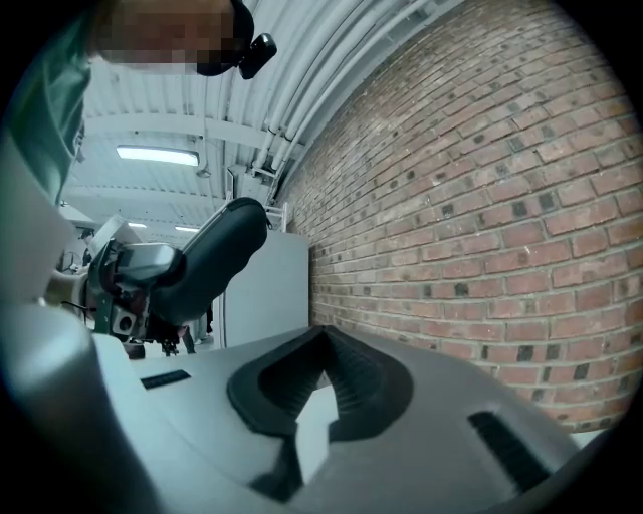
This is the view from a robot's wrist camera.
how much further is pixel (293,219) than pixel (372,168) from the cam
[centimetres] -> The depth gap between pixel (372,168) and the farther pixel (293,219) is 89.4cm.
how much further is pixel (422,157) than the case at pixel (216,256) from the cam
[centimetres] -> The depth gap between the case at pixel (216,256) and the farther pixel (422,157) is 30.6cm.
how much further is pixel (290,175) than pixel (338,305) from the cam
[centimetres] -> The depth gap between pixel (338,305) and the farther pixel (290,175) is 109.1cm.
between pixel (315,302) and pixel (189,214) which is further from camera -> Of pixel (315,302) and pixel (189,214), the more remote from the camera is pixel (189,214).
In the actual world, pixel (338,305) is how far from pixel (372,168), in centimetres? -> The estimated distance from pixel (372,168) to pixel (338,305) is 73.0cm.
